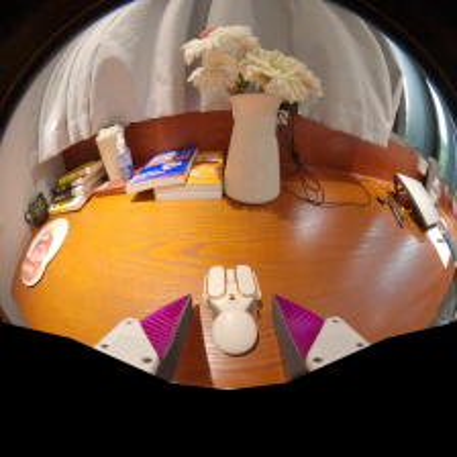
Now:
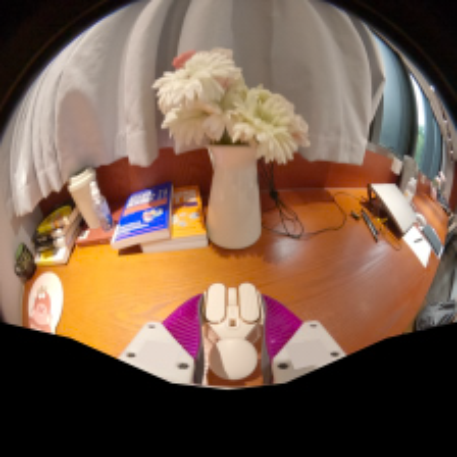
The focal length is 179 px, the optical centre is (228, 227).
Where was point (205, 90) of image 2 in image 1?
[221, 44]
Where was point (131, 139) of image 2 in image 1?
[160, 93]
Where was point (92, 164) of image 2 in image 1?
[123, 121]
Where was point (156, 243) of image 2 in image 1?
[169, 189]
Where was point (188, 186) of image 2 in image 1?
[213, 151]
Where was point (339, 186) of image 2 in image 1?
[366, 175]
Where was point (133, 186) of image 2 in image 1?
[160, 147]
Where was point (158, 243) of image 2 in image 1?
[171, 189]
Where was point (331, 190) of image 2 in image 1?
[358, 176]
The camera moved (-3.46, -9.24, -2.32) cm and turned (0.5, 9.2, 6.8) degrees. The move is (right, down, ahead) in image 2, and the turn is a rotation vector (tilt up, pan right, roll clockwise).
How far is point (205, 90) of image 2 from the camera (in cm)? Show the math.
Match in image 1: (221, 44)
Lens distortion: too large to triangulate
Estimated depth ≈ 15.6 cm
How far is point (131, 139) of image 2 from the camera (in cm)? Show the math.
Match in image 1: (160, 93)
Lens distortion: too large to triangulate
Estimated depth ≈ 26.6 cm
